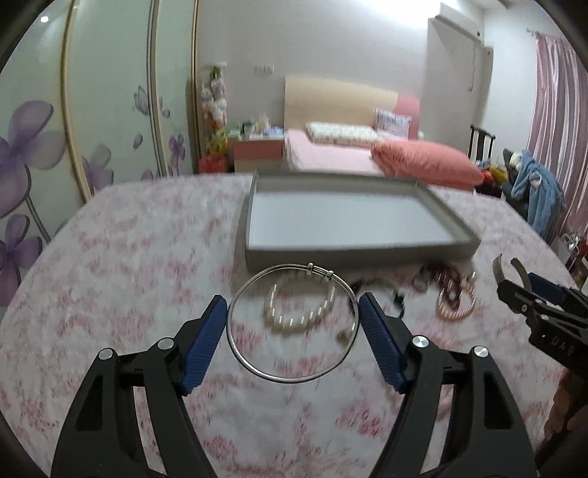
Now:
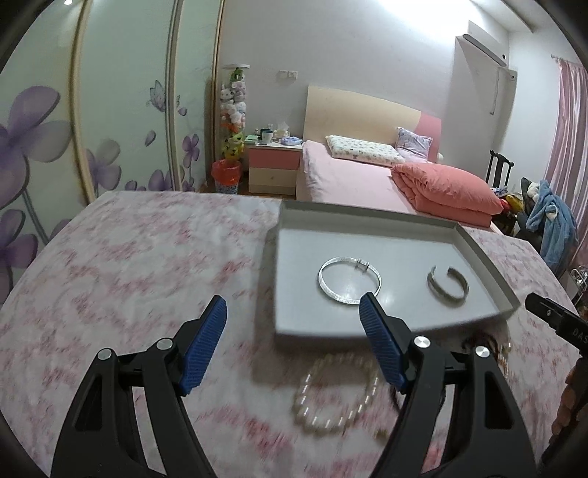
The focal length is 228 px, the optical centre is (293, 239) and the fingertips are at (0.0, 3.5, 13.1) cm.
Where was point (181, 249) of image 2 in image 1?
[176, 215]
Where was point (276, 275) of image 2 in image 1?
[250, 217]
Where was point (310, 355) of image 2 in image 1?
[277, 271]
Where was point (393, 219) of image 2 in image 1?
[361, 181]
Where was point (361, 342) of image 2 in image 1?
[315, 255]
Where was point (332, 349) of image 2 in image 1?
[294, 265]
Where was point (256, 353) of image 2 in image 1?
[234, 275]
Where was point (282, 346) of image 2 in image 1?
[254, 267]
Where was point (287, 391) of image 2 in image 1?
[258, 301]
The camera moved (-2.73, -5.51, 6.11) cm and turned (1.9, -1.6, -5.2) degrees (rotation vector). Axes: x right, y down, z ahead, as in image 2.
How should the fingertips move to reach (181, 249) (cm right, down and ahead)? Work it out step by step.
Match in image 1: (176, 215)
Lens distortion: too large to triangulate
Estimated depth ≈ 26.1 cm
Right of the camera ≈ -14.0 cm
Down from the camera ≈ 1.3 cm
Offset = (right, down, depth) − fingertips = (-14.0, 1.3, 26.1) − (0.0, 3.5, 13.1) = (-14.0, -2.2, 13.0) cm
Would closing now pinch that exact spot? no
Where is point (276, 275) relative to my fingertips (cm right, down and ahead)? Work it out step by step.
Match in image 1: (250, 217)
Lens distortion: small
Corrected for the turn = (250, 217) rotated by (-1.9, 1.6, 5.2) degrees = (258, 221)
Disparity in y = 221 − 275 = -54 px
Pixels from centre = 221 − 239 = -18 px
Depth = (focal length × move down − pixels from centre × move ahead) / disparity = (228 × (-5.51) − (-18) × 6.11) / (-54) = (-1256.28 − (-109.98)) / (-54) = -1146.3 / (-54) = 21.2 cm
Right of the camera = (x − centre x) × depth / focal length = (276 − 293) × 21.2 / 228 = -1.6 cm
Down from the camera = (y − centre y) × depth / focal length = (275 − 239) × 21.2 / 228 = 3.3 cm
Offset = (right, down, depth) − fingertips = (-1.6, 3.3, 21.2) − (0.0, 3.5, 13.1) = (-1.6, -0.2, 8.1) cm
Would closing now pinch that exact spot? no
